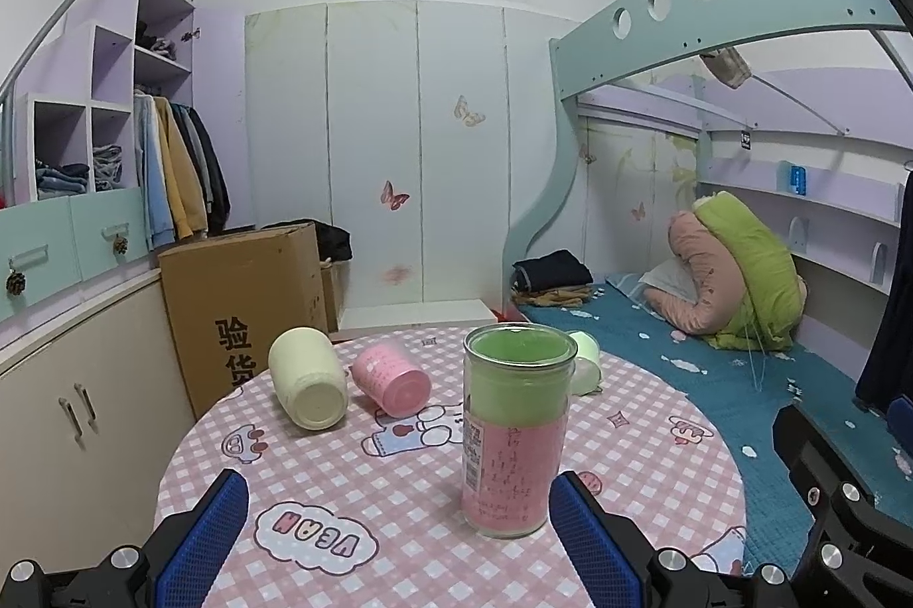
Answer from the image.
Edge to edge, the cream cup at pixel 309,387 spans 7.2 centimetres.
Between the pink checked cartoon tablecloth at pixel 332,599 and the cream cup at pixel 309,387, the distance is 19.8 centimetres.
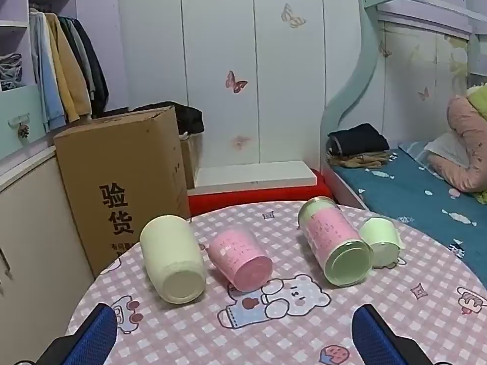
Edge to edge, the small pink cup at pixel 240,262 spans 5.6 centimetres.
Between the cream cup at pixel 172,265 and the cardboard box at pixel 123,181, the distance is 84.1 centimetres.
